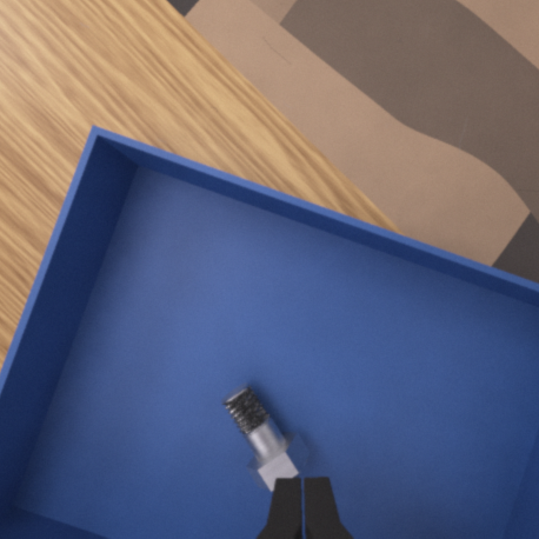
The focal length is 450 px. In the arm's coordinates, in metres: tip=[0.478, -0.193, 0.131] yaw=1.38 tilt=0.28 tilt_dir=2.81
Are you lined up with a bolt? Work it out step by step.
Bolt: pixel (265, 439)
Where the gripper would land: (294, 421)
Error right in the image ≈ -0.014 m
Error up in the image ≈ -0.001 m
Image right, in the arm's axes = (cos(yaw), sin(yaw)) = (cos(1.38), sin(1.38)) = (0.190, 0.982)
Image up, in the arm's axes = (-sin(yaw), cos(yaw)) = (-0.982, 0.190)
Move = error right * image right + error up * image up = -0.014 * (0.190, 0.982) + (-0.001) * (-0.982, 0.190) = (-0.002, -0.014) m
New position = tip + move = (0.478, -0.193) + (-0.002, -0.014) = (0.476, -0.207) m
Distance to move = sqrt((-0.002)^2 + (-0.014)^2) = 0.014 m
Lined up (within 0.02 m)? 0.014 < 0.02, so yes
